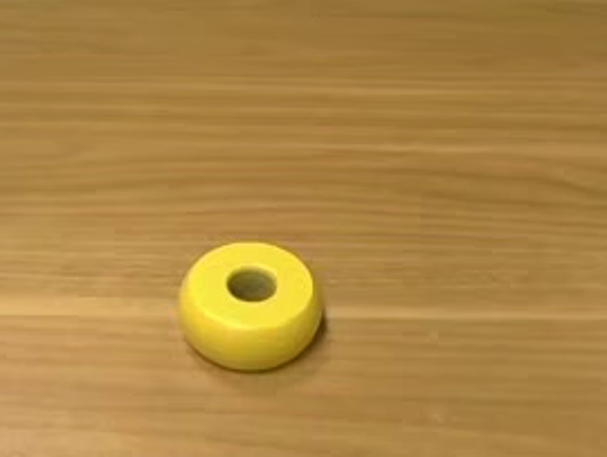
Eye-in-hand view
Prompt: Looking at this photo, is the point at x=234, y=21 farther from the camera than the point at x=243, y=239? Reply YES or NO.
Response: YES

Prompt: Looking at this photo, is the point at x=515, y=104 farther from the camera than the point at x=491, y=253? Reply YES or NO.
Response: YES

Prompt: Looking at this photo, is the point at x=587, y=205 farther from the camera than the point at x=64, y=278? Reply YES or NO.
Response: YES

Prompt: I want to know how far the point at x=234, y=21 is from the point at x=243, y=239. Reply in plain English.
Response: I get 19.0 cm.

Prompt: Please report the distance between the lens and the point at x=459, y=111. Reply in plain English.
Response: That's 43.6 cm.

